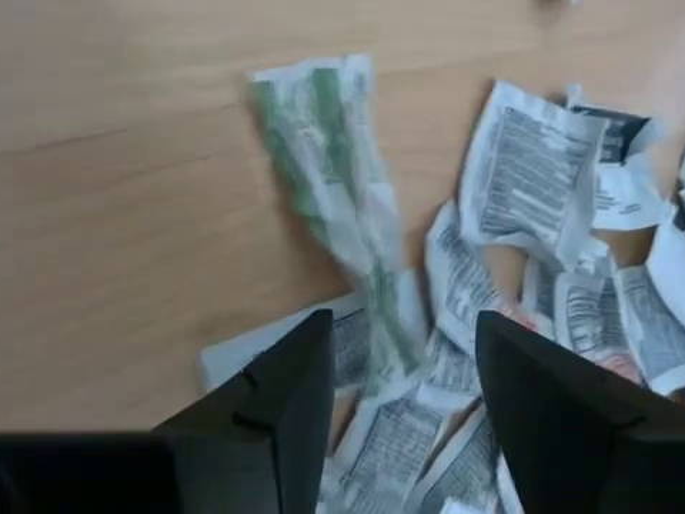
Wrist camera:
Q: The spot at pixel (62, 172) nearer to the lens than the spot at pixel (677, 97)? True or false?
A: True.
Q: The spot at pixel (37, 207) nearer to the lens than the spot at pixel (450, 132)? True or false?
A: True.
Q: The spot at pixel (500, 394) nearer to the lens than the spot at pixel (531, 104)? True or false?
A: True.
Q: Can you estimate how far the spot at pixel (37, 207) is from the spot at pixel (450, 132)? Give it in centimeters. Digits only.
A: 10.3
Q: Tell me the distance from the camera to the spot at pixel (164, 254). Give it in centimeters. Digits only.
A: 10.2
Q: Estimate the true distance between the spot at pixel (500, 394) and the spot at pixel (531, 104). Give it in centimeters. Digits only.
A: 9.8
